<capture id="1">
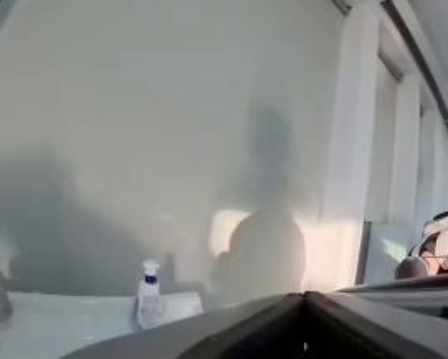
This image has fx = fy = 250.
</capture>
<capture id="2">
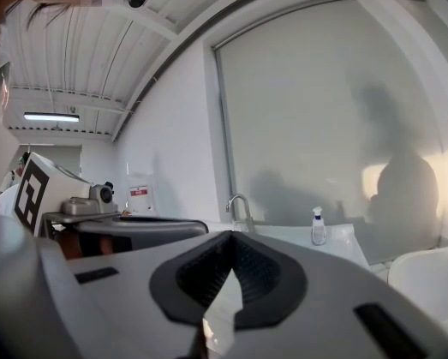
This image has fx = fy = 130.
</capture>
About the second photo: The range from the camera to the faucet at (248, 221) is 0.62 m.
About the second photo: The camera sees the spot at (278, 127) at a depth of 0.72 m.
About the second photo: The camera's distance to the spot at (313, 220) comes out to 0.45 m.
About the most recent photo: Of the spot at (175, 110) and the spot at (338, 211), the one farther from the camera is the spot at (175, 110).
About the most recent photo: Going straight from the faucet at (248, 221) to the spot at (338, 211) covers 0.50 m.
